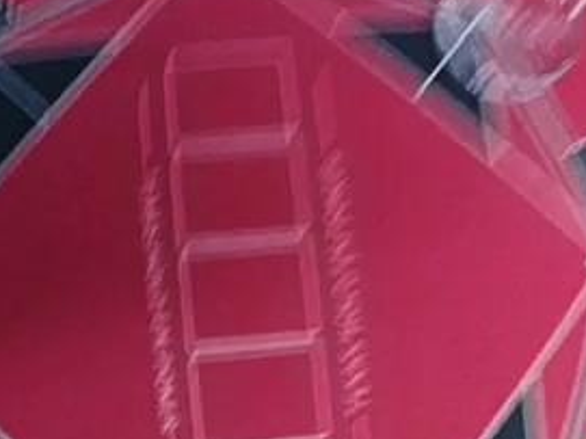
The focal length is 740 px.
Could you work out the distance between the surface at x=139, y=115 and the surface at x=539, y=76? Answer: Just about 16.3 centimeters.
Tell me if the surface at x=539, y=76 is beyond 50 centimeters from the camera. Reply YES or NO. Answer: NO
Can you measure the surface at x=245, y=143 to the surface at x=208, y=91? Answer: About 2.5 centimeters, straight-line.
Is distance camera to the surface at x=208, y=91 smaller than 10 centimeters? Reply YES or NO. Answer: NO
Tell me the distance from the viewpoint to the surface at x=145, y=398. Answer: Somewhere near 25.6 centimeters.
